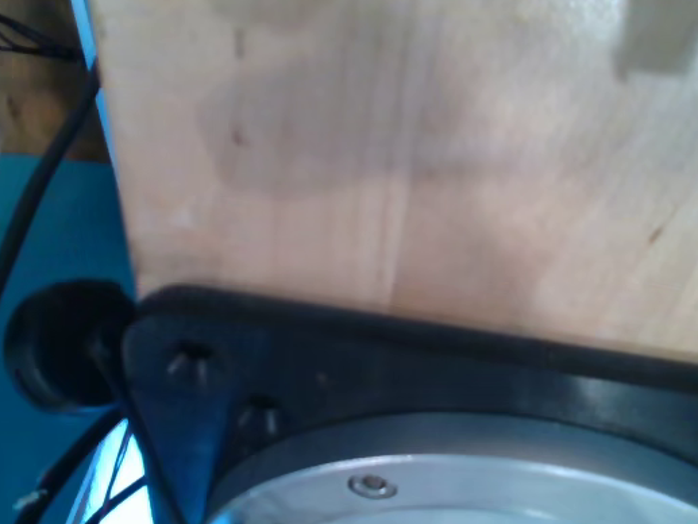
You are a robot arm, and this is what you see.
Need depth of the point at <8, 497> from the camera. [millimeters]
About 865 millimeters.
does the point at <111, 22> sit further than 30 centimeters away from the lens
No.
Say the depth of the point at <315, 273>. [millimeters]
About 130 millimeters.
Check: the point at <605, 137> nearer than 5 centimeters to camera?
No.
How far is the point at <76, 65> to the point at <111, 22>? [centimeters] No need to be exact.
About 99 centimeters.
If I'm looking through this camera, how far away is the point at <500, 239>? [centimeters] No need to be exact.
About 12 centimeters.
